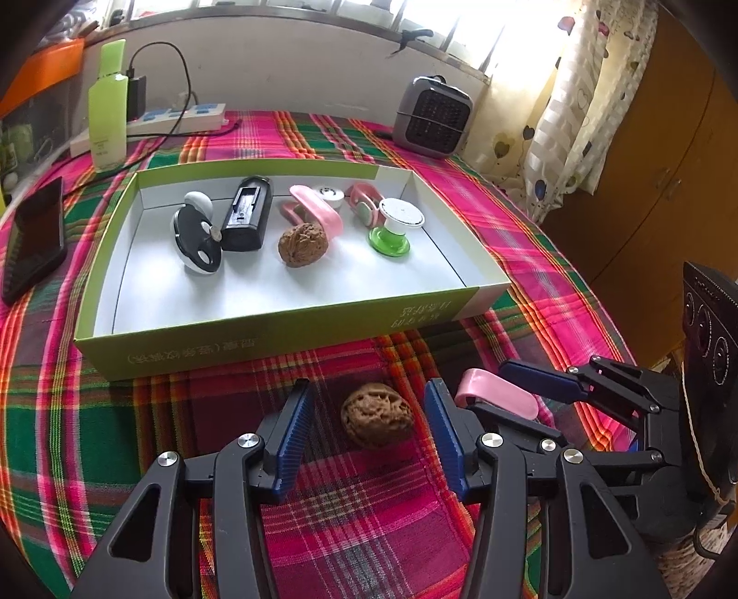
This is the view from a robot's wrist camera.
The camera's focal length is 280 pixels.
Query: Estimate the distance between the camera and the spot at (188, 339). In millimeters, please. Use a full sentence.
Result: Along the camera's viewing axis, the spot at (188, 339) is 94mm out.
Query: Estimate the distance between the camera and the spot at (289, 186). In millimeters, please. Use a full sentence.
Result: Along the camera's viewing axis, the spot at (289, 186) is 206mm out.
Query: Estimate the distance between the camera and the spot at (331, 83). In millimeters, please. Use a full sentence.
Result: Along the camera's viewing axis, the spot at (331, 83) is 444mm out.
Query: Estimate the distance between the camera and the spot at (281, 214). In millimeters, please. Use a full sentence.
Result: Along the camera's viewing axis, the spot at (281, 214) is 197mm out.
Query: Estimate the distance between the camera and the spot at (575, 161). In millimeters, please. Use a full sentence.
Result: Along the camera's viewing axis, the spot at (575, 161) is 638mm out.
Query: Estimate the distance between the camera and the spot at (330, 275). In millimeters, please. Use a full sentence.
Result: Along the camera's viewing axis, the spot at (330, 275) is 176mm out.
